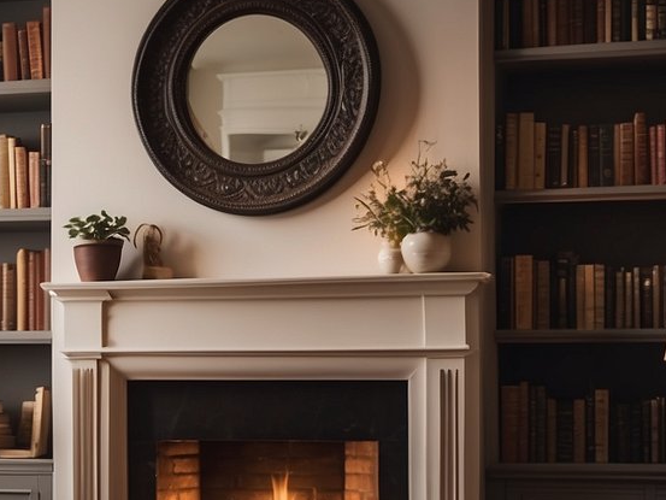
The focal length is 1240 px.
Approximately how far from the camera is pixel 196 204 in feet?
15.4

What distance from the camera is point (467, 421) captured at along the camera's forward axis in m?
4.38

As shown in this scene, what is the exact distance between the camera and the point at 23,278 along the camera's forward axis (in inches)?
194

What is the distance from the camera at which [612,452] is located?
4.83 m

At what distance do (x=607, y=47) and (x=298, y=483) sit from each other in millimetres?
2012

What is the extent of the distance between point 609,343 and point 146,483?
1.88m

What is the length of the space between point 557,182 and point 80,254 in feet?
6.01

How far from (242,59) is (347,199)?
67 centimetres

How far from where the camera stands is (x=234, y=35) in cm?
474

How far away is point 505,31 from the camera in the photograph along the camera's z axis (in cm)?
489

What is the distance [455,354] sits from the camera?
4.39m

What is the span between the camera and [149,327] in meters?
4.56

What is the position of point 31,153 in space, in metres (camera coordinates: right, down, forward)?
(-1.22, -0.40, 4.99)

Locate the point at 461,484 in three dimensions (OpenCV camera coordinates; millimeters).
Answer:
(445, 816, 4353)

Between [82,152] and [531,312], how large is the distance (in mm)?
1825

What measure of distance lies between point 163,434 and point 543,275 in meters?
1.56

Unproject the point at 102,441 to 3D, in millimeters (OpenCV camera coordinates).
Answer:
(-849, 709, 4516)

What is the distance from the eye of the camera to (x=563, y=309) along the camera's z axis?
484 centimetres
